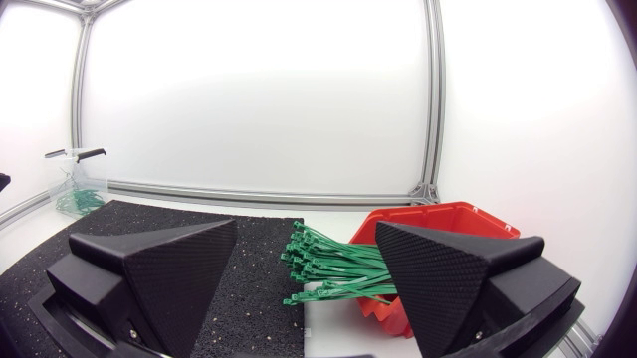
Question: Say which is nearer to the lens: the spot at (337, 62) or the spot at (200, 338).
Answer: The spot at (200, 338) is nearer.

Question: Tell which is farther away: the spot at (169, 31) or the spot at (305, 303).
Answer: It would be the spot at (169, 31).

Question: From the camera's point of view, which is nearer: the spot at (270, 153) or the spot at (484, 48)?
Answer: The spot at (484, 48), by the look of it.

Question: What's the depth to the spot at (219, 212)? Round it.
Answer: Approximately 22 inches.

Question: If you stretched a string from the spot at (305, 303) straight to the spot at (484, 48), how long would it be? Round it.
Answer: roughly 24 inches

